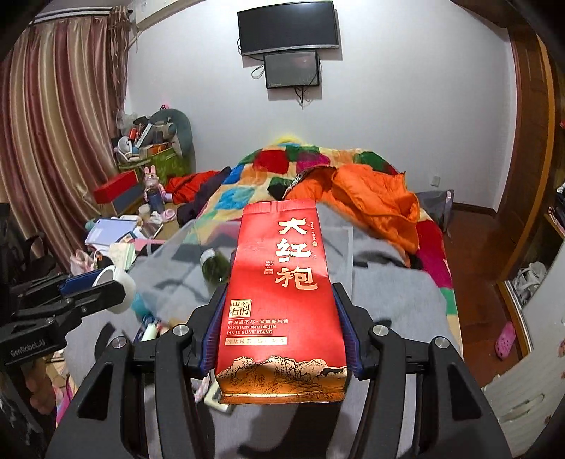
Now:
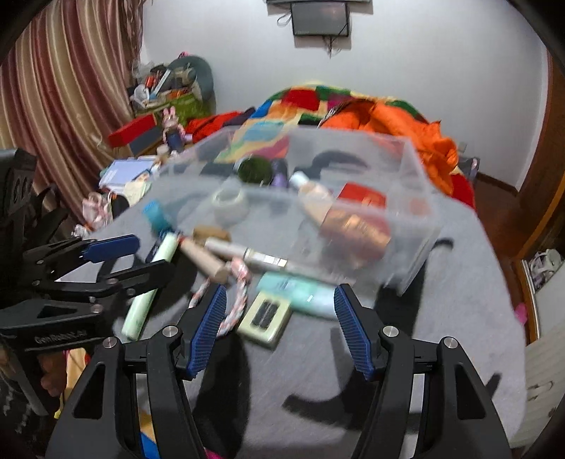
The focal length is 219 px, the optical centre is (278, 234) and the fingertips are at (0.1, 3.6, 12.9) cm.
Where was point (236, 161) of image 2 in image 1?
[203, 249]
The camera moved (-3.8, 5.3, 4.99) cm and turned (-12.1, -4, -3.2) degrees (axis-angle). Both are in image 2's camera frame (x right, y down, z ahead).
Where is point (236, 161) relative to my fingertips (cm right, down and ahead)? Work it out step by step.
In image 1: (203, 249)
Lens distortion: too large to triangulate
Estimated depth ≈ 32.2 cm
Right of the camera ≈ -6.5 cm
Down from the camera ≈ -11.3 cm
Offset = (right, down, depth) − fingertips = (-6.5, -11.3, 32.2) − (0.1, 3.6, 12.9) = (-6.6, -14.9, 19.3) cm
Is that point where the fingertips would close? no
